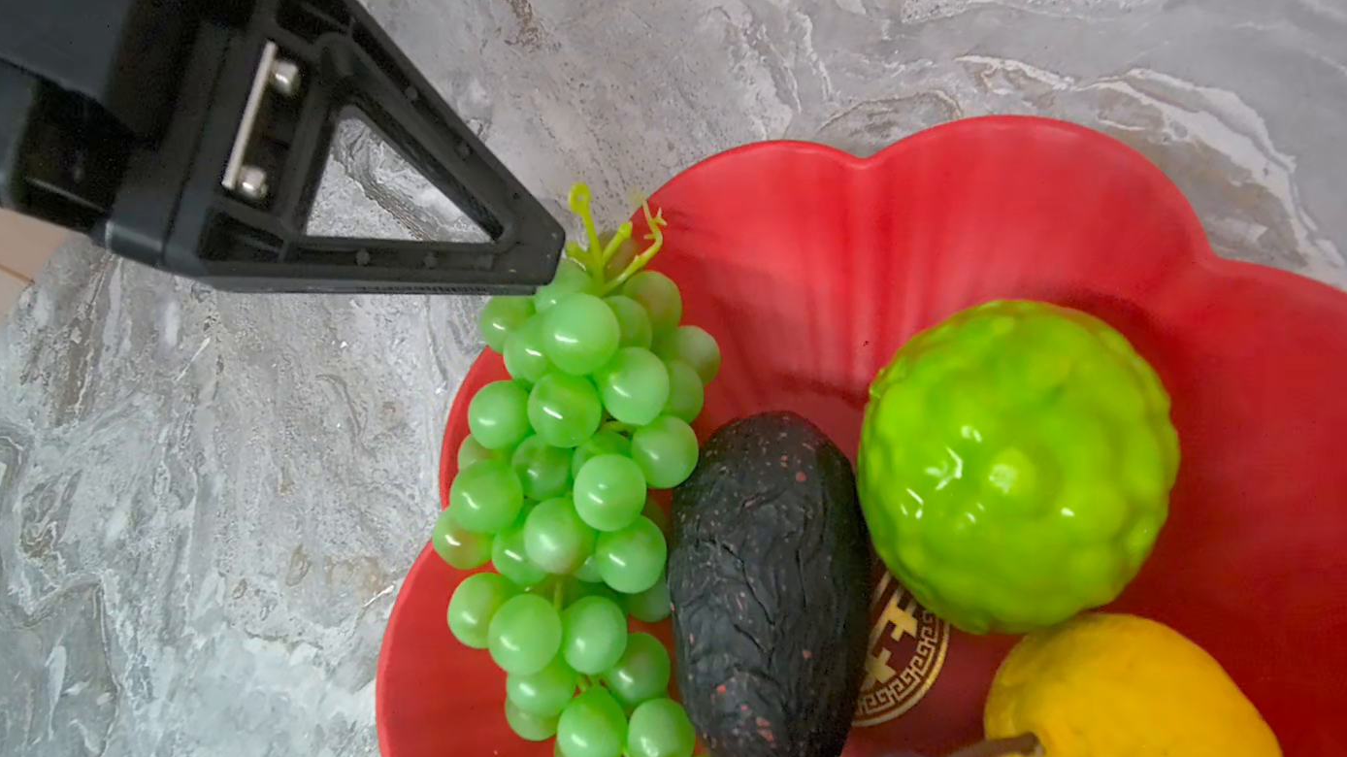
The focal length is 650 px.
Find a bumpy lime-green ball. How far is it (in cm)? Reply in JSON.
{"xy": [1020, 444], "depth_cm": 12.5}
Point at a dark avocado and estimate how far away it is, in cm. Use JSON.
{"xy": [768, 560], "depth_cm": 15.3}
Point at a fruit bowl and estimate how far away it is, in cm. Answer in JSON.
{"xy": [1343, 556], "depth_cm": 12.8}
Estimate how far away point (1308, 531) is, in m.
0.134
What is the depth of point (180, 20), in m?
0.119
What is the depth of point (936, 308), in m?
0.198
